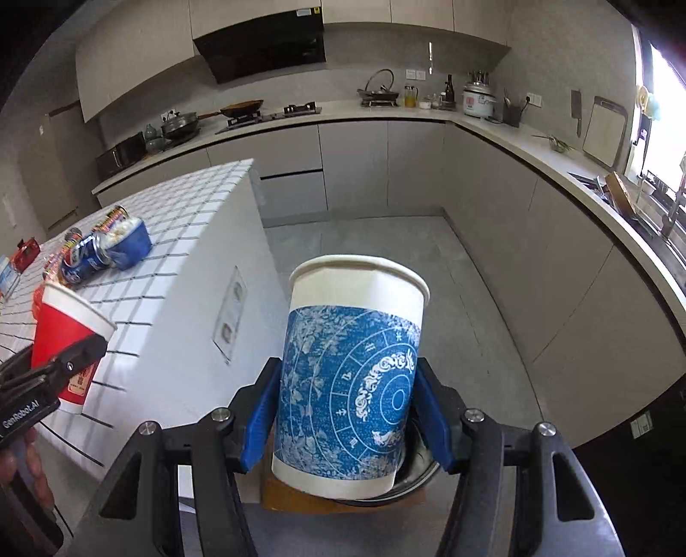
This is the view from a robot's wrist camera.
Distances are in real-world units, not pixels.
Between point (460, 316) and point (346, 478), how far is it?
133 centimetres
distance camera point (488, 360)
108 centimetres
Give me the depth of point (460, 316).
127 centimetres
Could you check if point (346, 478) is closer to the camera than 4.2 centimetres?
No
